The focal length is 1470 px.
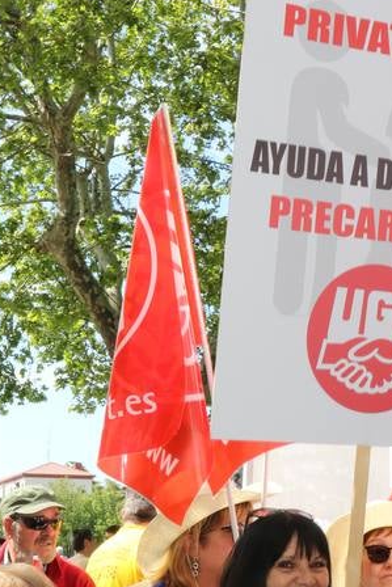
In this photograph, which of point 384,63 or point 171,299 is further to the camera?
point 171,299

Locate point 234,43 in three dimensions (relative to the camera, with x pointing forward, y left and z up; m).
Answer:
(21.21, -0.55, 3.57)

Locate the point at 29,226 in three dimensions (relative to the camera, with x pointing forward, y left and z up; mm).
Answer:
(22675, 2539, 1027)

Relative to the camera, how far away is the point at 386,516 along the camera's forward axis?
5026mm

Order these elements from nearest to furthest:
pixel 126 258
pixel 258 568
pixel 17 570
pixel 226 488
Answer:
pixel 17 570
pixel 258 568
pixel 226 488
pixel 126 258

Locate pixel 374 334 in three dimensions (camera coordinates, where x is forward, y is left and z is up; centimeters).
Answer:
(354, -43, -10)

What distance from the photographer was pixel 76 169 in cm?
2206

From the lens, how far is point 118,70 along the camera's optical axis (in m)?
20.3

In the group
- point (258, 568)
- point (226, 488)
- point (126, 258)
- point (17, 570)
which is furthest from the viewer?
point (126, 258)

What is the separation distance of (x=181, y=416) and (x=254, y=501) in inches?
25.7

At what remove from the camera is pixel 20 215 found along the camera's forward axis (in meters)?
22.7

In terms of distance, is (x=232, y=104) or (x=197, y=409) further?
(x=232, y=104)

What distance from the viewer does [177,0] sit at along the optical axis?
20.9 metres

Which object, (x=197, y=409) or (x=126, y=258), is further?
(x=126, y=258)

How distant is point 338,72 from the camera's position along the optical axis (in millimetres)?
3575

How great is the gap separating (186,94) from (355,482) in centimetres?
1734

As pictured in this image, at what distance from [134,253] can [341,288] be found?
2289mm

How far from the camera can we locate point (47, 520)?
6818 mm

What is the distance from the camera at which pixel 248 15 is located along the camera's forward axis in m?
3.45

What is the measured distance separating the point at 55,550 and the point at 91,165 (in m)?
15.5

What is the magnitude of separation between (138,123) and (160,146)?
1531cm

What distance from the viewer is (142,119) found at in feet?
68.7

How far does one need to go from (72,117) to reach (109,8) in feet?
6.55
